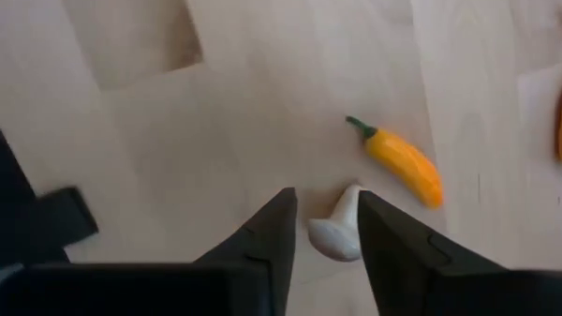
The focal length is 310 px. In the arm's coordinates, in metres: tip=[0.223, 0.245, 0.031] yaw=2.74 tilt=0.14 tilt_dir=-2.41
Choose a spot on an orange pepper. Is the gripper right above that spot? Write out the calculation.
Orange pepper: at (401, 162)
Going straight down, the gripper lands at: (318, 170)
Error right in the image ~ 0.037 m
Error up in the image ~ 0.006 m
Image right, in the arm's axes = (cos(yaw), sin(yaw)) = (cos(2.74), sin(2.74)) = (-0.920, 0.391)
Image up, in the arm's axes = (-sin(yaw), cos(yaw)) = (-0.391, -0.920)
Move = error right * image right + error up * image up = 0.037 * (-0.920, 0.391) + 0.006 * (-0.391, -0.920) = (-0.036, 0.009) m
New position = tip + move = (0.223, 0.245) + (-0.036, 0.009) = (0.187, 0.254) m
Length of the move = sqrt((-0.036)**2 + 0.009**2) = 0.037 m
Lined up (within 0.02 m)? 0.037 >= 0.02, so no
